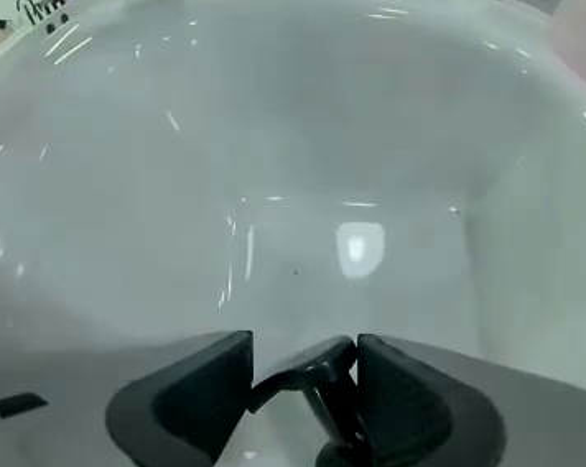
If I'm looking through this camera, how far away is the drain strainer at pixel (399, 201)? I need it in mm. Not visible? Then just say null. null
